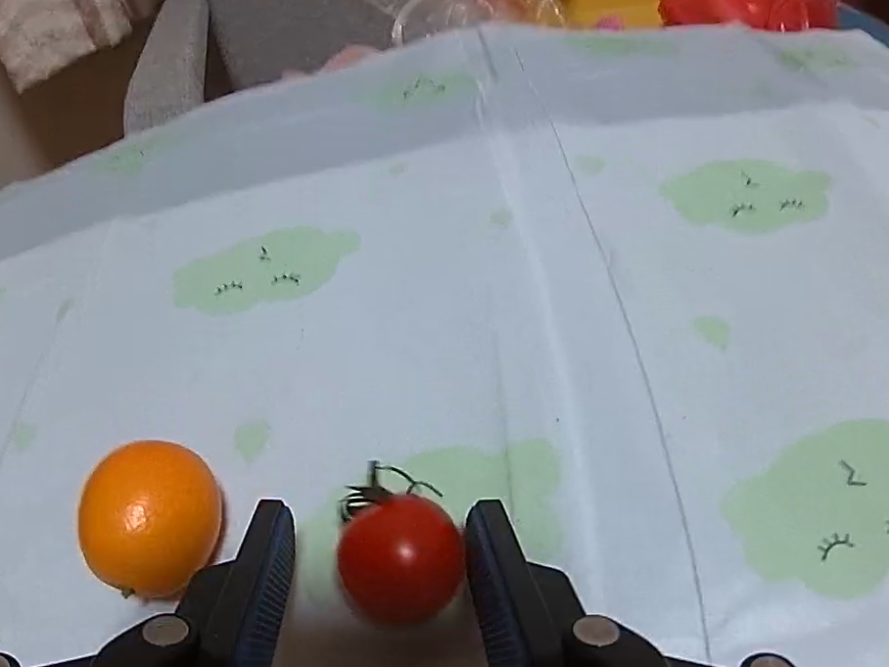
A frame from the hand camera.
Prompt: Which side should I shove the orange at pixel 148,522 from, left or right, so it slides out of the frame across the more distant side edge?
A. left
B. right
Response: A

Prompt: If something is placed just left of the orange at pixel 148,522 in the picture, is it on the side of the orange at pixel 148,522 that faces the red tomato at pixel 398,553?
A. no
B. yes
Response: A

